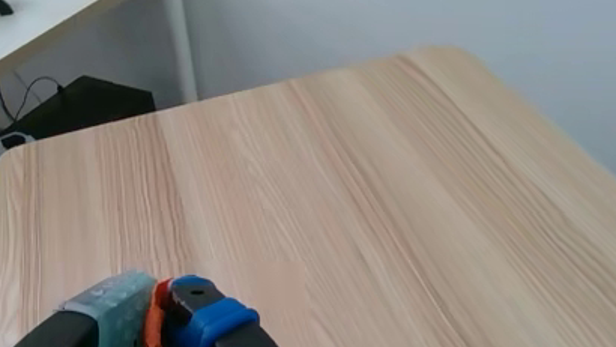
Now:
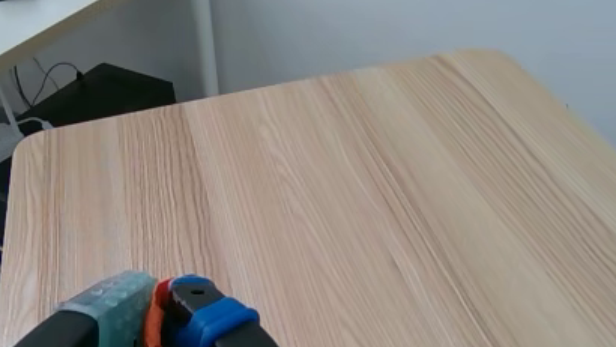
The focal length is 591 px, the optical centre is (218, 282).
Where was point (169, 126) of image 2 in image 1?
[143, 135]
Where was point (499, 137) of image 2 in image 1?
[460, 132]
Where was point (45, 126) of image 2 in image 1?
[27, 140]
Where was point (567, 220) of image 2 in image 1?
[525, 208]
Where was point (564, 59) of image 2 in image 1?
[526, 54]
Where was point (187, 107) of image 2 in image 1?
[160, 115]
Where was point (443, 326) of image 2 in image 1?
[408, 314]
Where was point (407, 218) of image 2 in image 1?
[373, 213]
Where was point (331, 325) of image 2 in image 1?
[301, 318]
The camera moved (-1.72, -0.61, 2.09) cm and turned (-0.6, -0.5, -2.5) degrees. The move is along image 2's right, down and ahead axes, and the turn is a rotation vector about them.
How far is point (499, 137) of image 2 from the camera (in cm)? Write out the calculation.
In image 1: (460, 132)
Lens distortion: small
Corrected for the turn = (460, 132) rotated by (0.6, 0.5, 2.5) degrees = (473, 136)
Disparity in x = 473 − 499 = -26 px
Pixels from centre = 473 − 218 = 255 px
Depth = (focal length × move right − pixels from centre × move ahead) / disparity = (591 × (-1.72) − 255 × 2.09) / (-26) = (-1016.52 − 532.95) / (-26) = -1549.47 / (-26) = 59.6 cm
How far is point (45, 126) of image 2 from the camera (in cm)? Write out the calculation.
In image 1: (27, 140)
Lens distortion: small
Corrected for the turn = (27, 140) rotated by (0.6, 0.5, 2.5) degrees = (39, 126)
Disparity in x = 39 − 45 = -6 px, too small to triangulate
Depth by eye ≈ 118.5 cm
